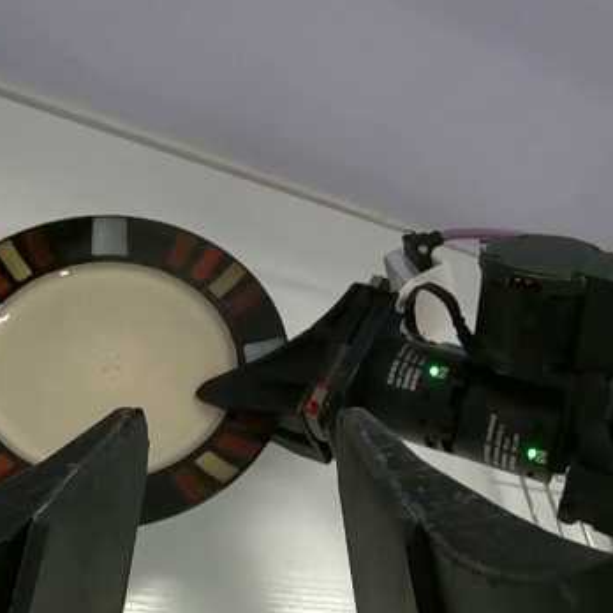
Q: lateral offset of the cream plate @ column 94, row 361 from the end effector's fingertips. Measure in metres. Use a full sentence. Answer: The side-to-side move that centers the gripper on the cream plate @ column 94, row 361 is 0.101 m left.
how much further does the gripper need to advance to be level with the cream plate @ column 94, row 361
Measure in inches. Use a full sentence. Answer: The forward distance from the fingertips along the tool axis to the cream plate @ column 94, row 361 is 7.2 in.
